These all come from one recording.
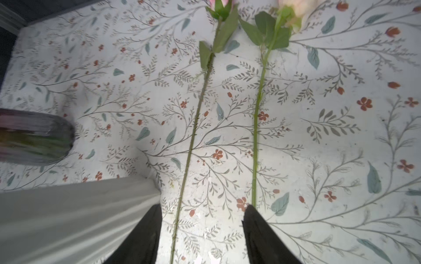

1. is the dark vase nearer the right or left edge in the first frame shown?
Left.
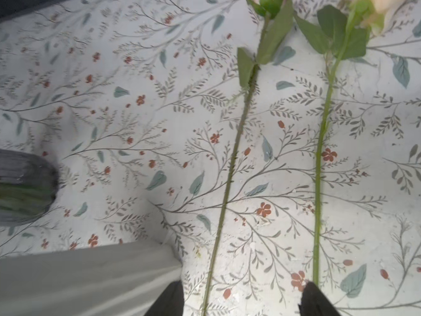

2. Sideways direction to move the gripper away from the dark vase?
Right.
